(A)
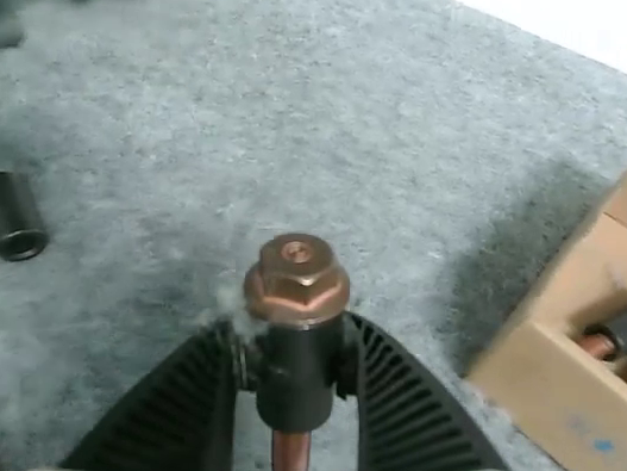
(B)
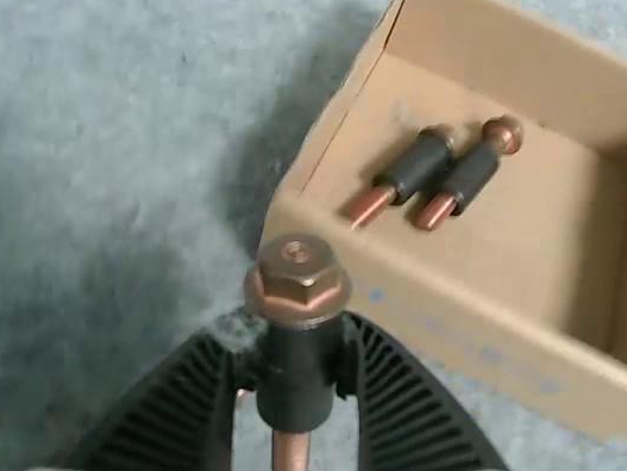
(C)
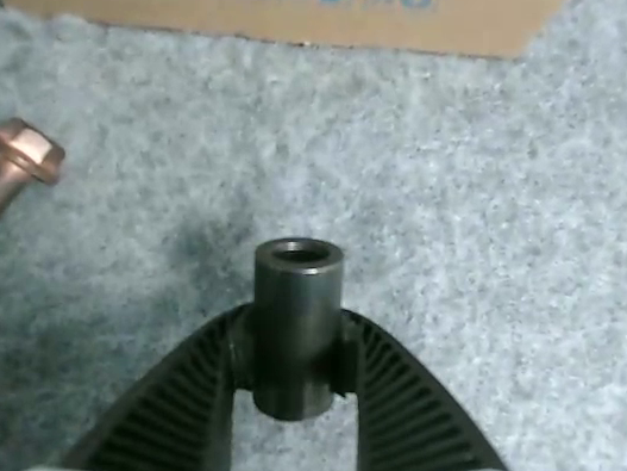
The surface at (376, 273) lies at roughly 14.8 cm from the camera.
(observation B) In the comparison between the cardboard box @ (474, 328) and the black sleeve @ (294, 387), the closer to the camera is the black sleeve.
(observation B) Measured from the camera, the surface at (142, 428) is 8.3 cm away.
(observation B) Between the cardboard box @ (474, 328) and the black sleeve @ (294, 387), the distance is 9.0 cm.
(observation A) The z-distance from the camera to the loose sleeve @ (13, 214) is 20.6 cm.
